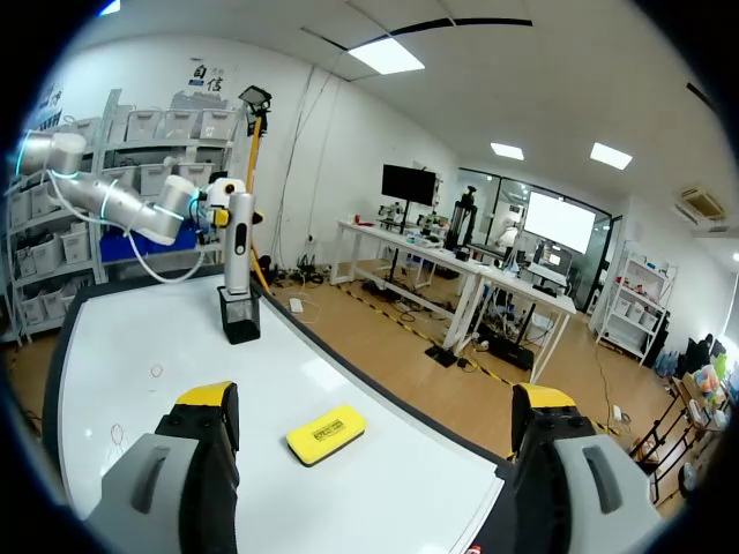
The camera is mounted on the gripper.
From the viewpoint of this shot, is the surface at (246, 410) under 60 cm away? Yes.
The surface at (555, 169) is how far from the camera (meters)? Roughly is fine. About 3.49 m.
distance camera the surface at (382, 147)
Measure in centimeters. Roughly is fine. About 337 cm.
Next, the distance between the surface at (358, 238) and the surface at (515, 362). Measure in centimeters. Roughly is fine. About 218 cm.
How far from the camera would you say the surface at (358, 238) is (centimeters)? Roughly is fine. About 286 cm.
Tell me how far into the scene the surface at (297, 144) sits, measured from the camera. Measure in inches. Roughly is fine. About 93 in.
